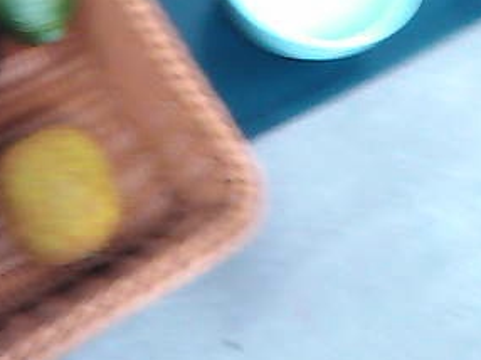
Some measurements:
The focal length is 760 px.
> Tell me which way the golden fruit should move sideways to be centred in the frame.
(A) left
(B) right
(B) right
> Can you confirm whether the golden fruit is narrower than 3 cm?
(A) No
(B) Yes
(A) No
